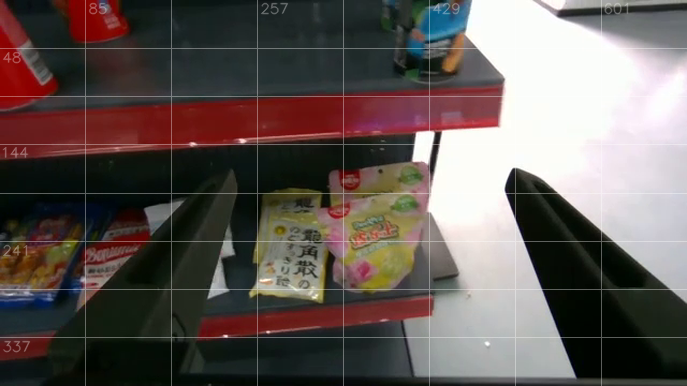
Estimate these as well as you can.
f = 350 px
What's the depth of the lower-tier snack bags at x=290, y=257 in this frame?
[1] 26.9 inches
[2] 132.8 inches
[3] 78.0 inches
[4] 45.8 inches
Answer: 1
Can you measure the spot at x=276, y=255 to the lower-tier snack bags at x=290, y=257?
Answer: 1.1 inches
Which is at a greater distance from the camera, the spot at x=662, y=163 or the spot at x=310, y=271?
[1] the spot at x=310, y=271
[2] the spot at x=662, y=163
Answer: 2
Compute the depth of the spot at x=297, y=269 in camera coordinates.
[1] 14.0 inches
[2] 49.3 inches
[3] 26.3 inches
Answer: 3
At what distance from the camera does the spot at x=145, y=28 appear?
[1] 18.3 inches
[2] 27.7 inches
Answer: 1
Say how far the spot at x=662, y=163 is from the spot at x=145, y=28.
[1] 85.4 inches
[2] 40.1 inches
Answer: 1
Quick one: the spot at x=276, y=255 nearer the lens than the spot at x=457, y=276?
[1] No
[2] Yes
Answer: 2
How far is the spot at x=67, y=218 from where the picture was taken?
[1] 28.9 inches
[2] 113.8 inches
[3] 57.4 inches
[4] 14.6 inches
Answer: 1
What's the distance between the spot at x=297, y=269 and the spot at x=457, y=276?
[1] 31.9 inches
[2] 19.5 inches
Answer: 1
